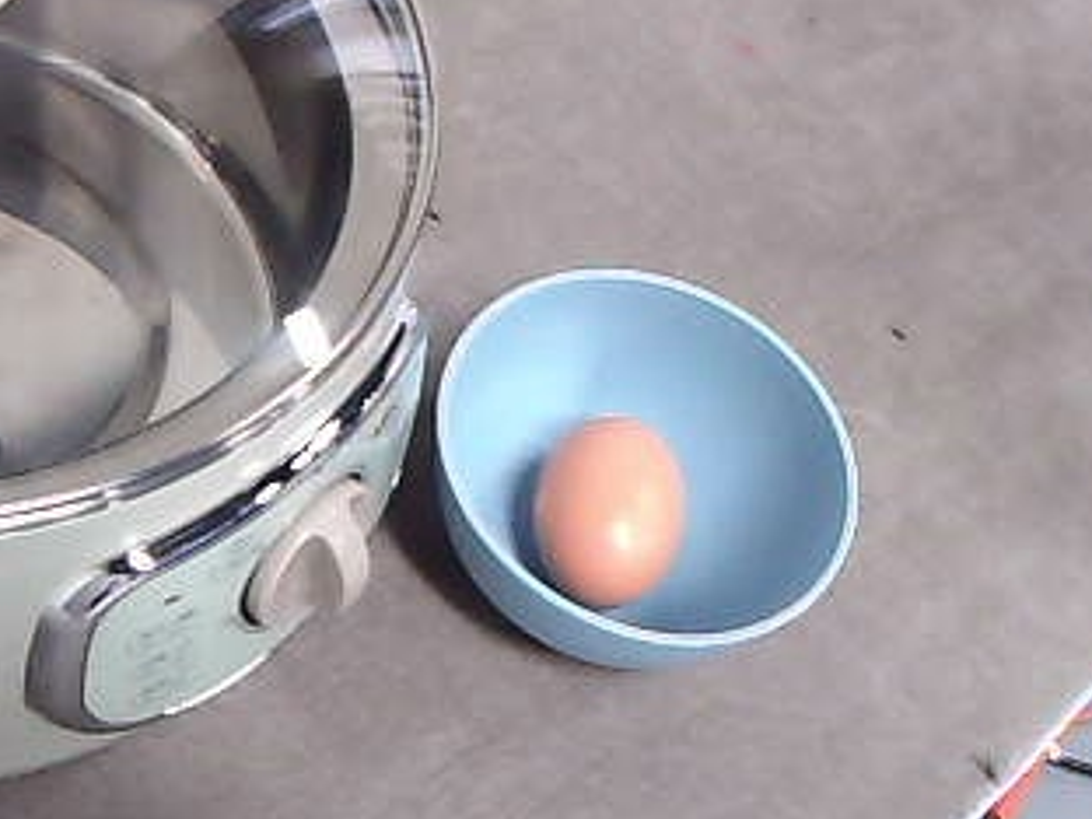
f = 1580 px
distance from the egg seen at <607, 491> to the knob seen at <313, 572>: 13 cm
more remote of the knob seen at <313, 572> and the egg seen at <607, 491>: The egg
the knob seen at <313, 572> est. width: 3 cm
